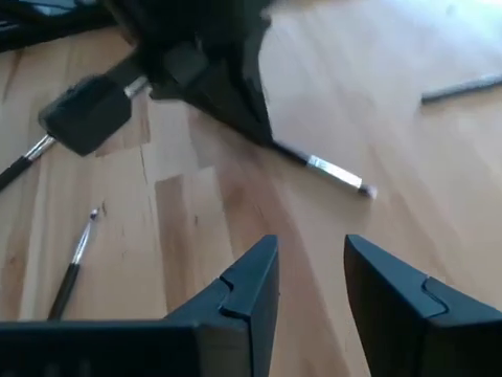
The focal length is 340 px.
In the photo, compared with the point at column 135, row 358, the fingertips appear higher.
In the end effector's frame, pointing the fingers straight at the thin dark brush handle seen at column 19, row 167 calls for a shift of 21.7 centimetres to the left and 2.0 centimetres down.
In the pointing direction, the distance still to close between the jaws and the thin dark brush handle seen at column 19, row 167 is 15.2 centimetres.
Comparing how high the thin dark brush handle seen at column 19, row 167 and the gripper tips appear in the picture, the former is higher.
